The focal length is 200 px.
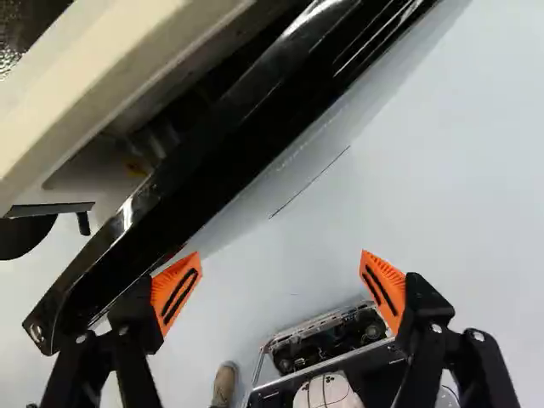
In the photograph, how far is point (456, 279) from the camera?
2.708 ft

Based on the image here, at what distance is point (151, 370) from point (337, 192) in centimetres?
133.6

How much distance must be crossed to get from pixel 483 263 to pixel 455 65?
799mm

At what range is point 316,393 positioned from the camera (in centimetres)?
52.0

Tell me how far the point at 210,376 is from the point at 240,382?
16.4cm

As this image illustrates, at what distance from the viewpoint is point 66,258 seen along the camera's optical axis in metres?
1.085

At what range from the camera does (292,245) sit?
2.993ft

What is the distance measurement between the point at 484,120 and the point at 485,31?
351 millimetres

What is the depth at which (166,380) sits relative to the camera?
1.067 metres

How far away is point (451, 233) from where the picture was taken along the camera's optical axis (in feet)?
2.673

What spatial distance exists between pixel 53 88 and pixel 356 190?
0.872 m

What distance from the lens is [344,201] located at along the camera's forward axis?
34.04 inches

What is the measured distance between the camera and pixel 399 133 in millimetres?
814

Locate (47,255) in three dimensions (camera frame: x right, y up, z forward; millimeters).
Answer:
(-1319, -241, 1108)

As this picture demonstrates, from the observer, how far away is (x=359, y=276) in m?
0.885

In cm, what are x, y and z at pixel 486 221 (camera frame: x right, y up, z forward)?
(83.0, -3.4, 79.5)

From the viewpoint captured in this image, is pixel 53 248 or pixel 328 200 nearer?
pixel 328 200

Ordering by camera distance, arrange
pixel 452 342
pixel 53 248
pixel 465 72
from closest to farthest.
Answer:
pixel 452 342, pixel 465 72, pixel 53 248

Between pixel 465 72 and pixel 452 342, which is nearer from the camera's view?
pixel 452 342

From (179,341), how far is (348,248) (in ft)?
3.178

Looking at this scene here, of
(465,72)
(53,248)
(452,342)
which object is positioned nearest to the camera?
(452,342)

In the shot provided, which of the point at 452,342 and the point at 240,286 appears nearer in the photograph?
the point at 452,342

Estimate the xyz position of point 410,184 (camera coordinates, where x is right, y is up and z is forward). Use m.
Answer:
(0.531, 0.115, 0.823)
